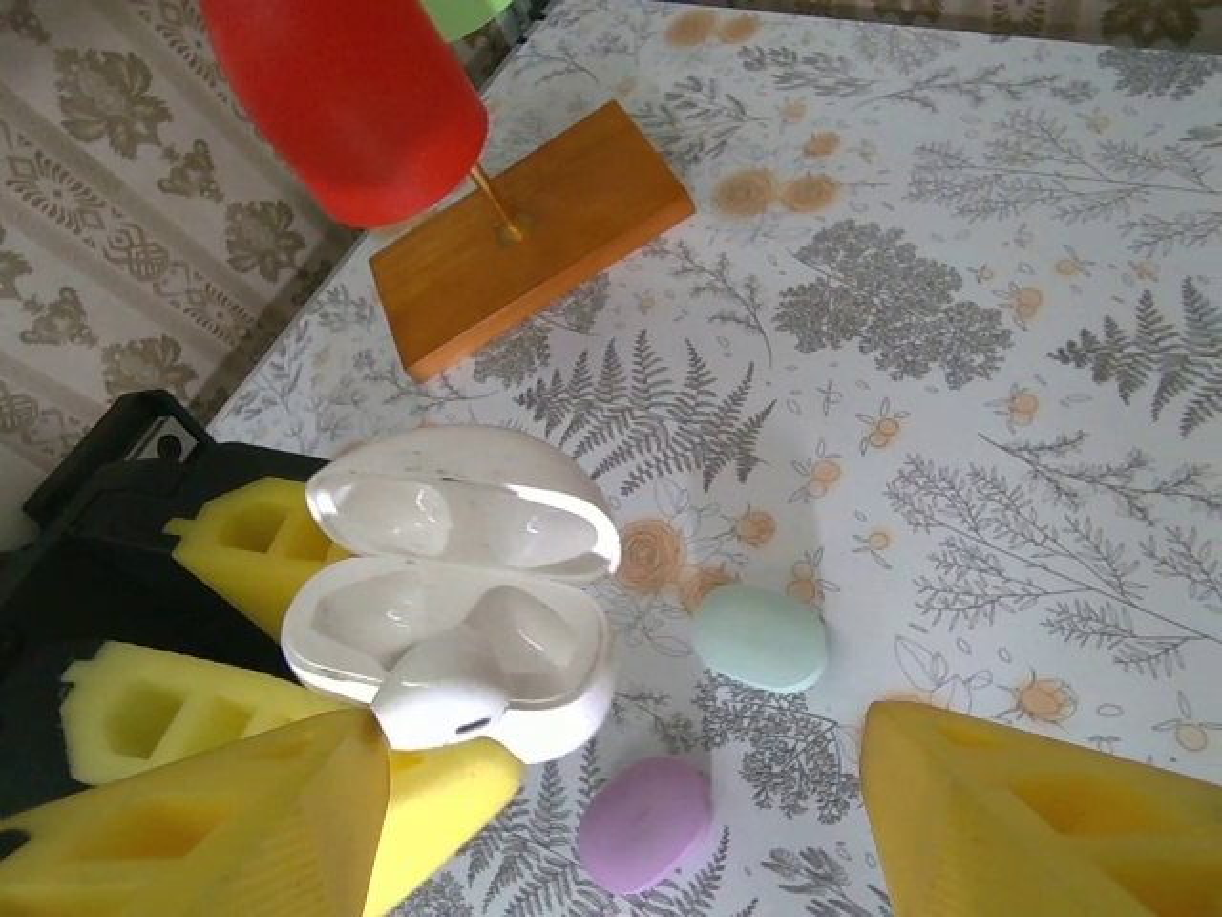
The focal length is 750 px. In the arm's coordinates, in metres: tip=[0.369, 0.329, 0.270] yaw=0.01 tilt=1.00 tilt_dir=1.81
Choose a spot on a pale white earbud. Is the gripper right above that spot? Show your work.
Pale white earbud: pixel (443, 696)
Spot straight below the gripper: (841, 836)
Offset right in the image ≈ -0.019 m
Offset up in the image ≈ 0.005 m
Image right, in the arm's axes = (cos(yaw), sin(yaw)) = (cos(0.01), sin(0.01)) = (1.000, 0.010)
Image up, in the arm's axes = (-sin(yaw), cos(yaw)) = (-0.010, 1.000)
Move = offset right × image right + offset up × image up = -0.019 × (1.000, 0.010) + 0.005 × (-0.010, 1.000) = (-0.019, 0.005) m
Target = tip + move = (0.369, 0.329) + (-0.019, 0.005) = (0.350, 0.334) m
Distance to move = √((-0.019)² + 0.005²) = 0.01965 m
Lined up (within 0.02 m)? 0.01965 < 0.02, so yes
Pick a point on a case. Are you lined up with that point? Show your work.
Case: pixel (478, 526)
Spot straight below the gripper: (841, 836)
Offset right in the image ≈ -0.020 m
Offset up in the image ≈ 0.030 m
Image right, in the arm's axes = (cos(yaw), sin(yaw)) = (cos(0.01), sin(0.01)) = (1.000, 0.010)
Image up, in the arm's axes = (-sin(yaw), cos(yaw)) = (-0.010, 1.000)
Move = offset right × image right + offset up × image up = -0.020 × (1.000, 0.010) + 0.030 × (-0.010, 1.000) = (-0.020, 0.030) m
Target = tip + move = (0.369, 0.329) + (-0.020, 0.030) = (0.349, 0.359) m
Distance to move = √((-0.020)² + 0.030²) = 0.036 m
Lined up (within 0.02 m)? 0.036 ≥ 0.02, so no
